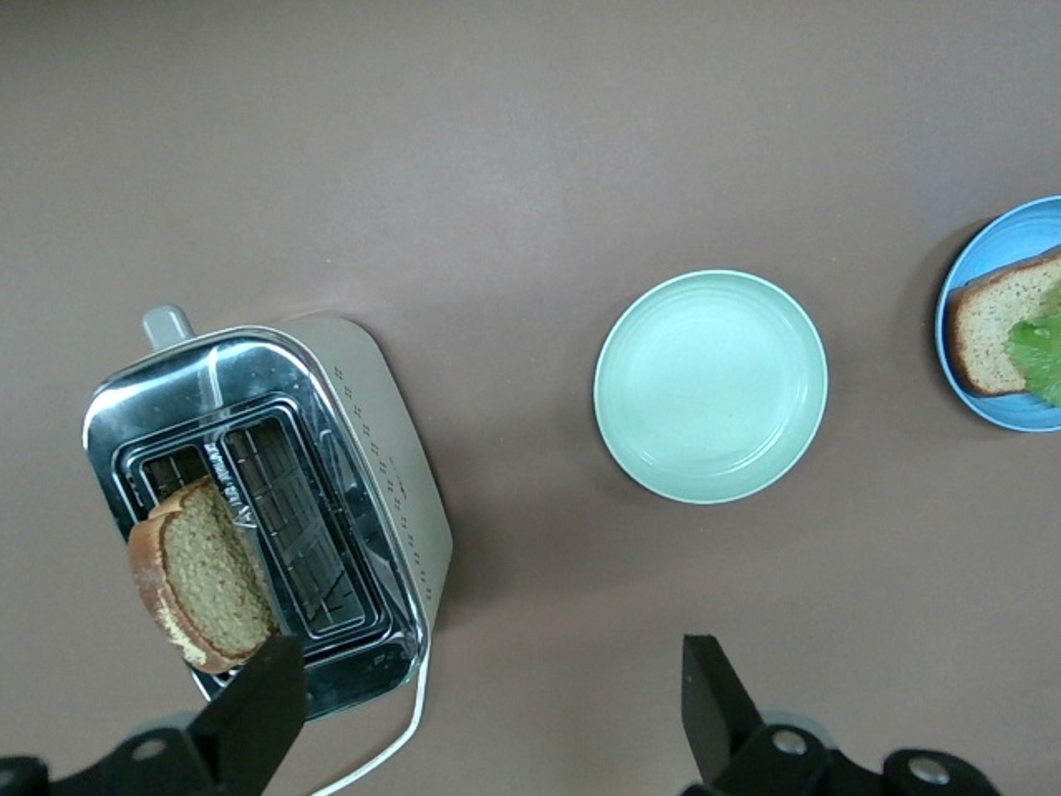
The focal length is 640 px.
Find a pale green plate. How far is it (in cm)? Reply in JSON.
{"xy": [710, 385], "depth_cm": 55.5}
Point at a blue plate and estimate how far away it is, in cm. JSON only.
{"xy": [1005, 410], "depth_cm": 56.2}
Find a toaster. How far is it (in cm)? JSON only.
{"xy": [383, 481], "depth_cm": 40.5}
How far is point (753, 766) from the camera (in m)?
0.098
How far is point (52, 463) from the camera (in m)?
0.555
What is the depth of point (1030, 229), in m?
0.541
